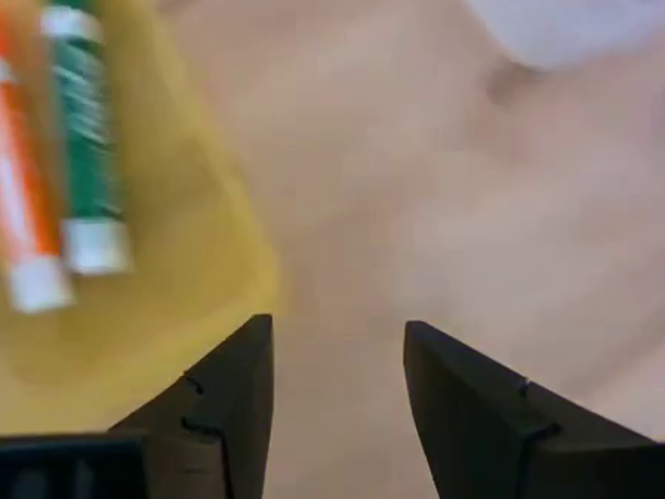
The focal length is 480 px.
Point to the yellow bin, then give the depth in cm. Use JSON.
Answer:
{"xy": [193, 208], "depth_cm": 17.6}

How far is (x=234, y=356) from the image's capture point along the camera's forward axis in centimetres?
8.3

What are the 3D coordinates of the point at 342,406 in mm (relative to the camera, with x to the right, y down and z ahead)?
(4, 59, 180)

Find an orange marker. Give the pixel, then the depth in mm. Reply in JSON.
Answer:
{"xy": [0, 148], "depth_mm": 144}

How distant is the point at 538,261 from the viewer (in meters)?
0.184

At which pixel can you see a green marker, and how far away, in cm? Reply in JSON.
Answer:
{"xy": [83, 134], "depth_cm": 15.6}

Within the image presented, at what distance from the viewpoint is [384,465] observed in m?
0.181

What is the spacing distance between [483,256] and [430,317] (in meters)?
0.030

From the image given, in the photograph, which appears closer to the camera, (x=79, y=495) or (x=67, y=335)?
(x=79, y=495)

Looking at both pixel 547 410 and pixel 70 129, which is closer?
pixel 547 410

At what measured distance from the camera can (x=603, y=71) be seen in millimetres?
186

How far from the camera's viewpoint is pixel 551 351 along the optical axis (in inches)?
7.28

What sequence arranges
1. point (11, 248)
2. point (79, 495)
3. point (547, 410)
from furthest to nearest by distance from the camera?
point (11, 248), point (547, 410), point (79, 495)

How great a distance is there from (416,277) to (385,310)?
0.055 ft

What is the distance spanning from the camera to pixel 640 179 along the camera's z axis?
187 mm

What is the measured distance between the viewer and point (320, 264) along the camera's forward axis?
7.04 inches

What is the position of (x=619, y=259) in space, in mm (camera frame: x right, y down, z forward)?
(108, 4, 187)

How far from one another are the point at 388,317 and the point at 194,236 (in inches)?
3.09

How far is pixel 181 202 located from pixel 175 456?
14.3 centimetres

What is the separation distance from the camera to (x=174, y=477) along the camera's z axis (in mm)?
43
